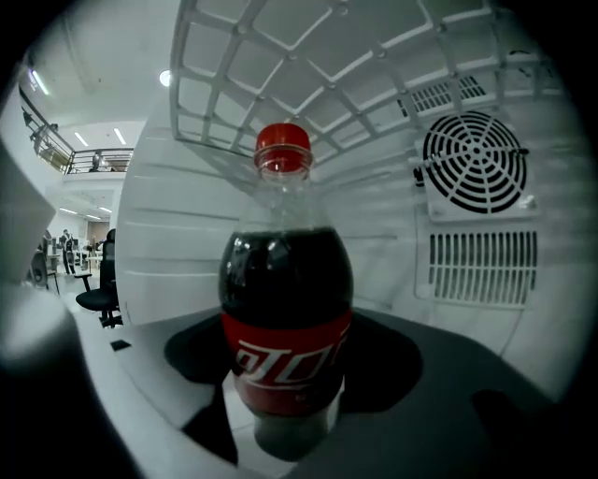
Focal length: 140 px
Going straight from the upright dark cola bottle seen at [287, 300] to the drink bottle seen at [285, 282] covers 0.010 m.
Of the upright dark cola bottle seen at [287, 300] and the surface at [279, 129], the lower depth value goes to the upright dark cola bottle seen at [287, 300].
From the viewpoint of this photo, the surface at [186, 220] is 0.108 m away.
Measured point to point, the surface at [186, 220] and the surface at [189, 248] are 0.025 m apart.
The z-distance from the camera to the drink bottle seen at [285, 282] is 0.071 m.
